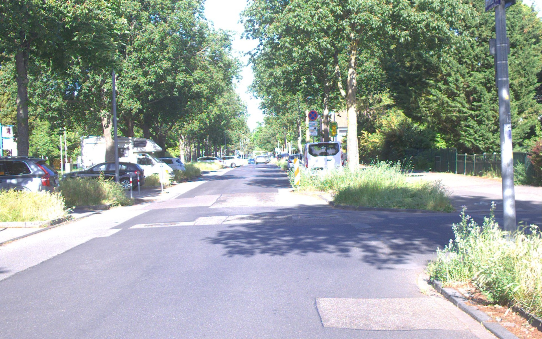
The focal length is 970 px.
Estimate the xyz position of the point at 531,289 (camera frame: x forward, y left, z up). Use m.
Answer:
(8.66, -2.35, -1.10)

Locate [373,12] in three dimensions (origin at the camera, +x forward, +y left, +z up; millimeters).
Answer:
(32137, -3446, 5082)

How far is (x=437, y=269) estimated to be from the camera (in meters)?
12.2

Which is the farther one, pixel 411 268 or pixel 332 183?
pixel 332 183

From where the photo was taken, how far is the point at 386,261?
1377 cm

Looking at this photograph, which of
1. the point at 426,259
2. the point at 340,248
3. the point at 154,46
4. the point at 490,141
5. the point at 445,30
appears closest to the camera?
the point at 426,259

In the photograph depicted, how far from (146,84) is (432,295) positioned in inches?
1591

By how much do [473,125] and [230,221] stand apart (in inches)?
960

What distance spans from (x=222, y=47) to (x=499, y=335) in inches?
1689

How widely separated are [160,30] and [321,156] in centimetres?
1017

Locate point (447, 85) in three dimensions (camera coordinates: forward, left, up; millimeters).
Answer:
(42489, -7827, 3525)

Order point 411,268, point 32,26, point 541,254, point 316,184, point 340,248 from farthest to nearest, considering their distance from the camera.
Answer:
1. point 316,184
2. point 32,26
3. point 340,248
4. point 411,268
5. point 541,254

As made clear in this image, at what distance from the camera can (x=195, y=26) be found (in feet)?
157

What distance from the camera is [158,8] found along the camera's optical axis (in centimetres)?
4974

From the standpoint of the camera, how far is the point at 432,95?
4764 centimetres

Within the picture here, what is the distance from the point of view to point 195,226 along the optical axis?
20.8 metres

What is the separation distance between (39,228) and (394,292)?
13636 millimetres

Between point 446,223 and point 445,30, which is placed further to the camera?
point 445,30

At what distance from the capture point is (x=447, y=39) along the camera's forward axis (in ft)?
117

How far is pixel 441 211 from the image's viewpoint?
924 inches

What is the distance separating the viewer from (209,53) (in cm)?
5152

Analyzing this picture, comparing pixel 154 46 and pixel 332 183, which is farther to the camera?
pixel 154 46

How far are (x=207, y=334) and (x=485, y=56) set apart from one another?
117ft
